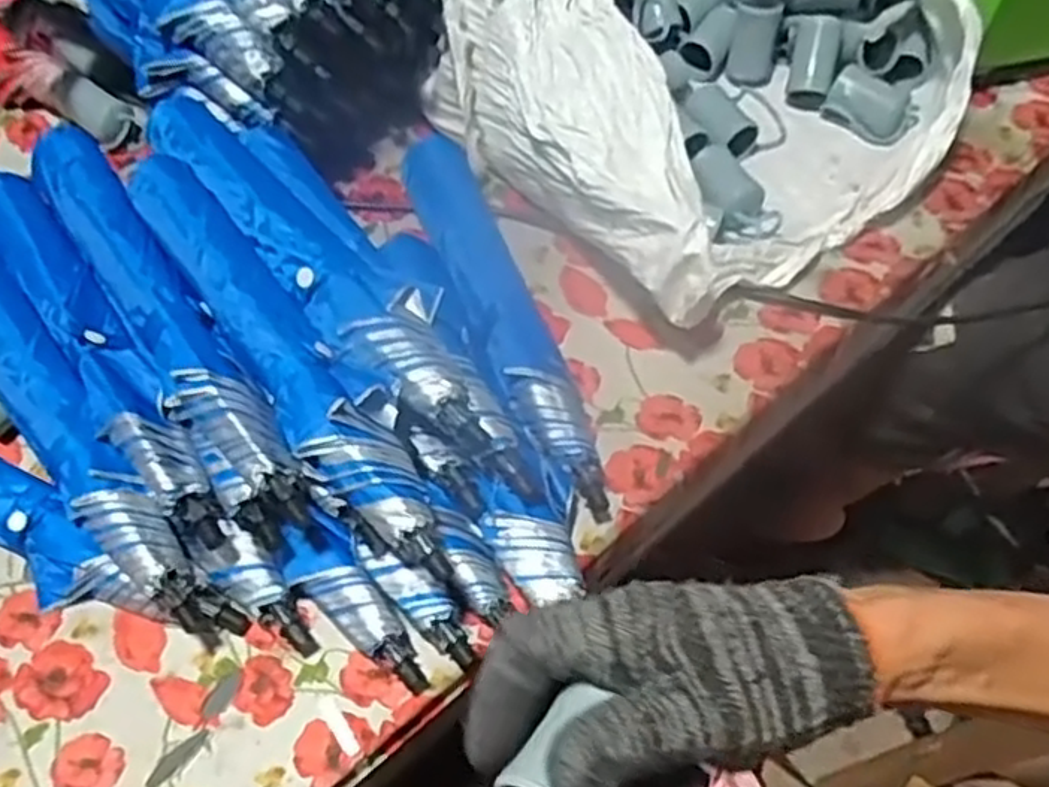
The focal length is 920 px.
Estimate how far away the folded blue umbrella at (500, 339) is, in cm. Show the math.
Edges: (417, 138), (603, 520)
Physical size ≈ 30.5 cm
Size in the image = √((603 - 417)² + (520 - 138)²) = 425 px
Distance = focal length × physical size / size in the image = 920 × 30.5 / 425 = 66.0 cm
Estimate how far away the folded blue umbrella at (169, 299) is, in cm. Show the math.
Edges: (46, 135), (299, 519)
Physical size ≈ 28.9 cm
Size in the image = √((299 - 46)² + (519 - 135)²) = 460 px
Distance = focal length × physical size / size in the image = 920 × 28.9 / 460 = 57.8 cm
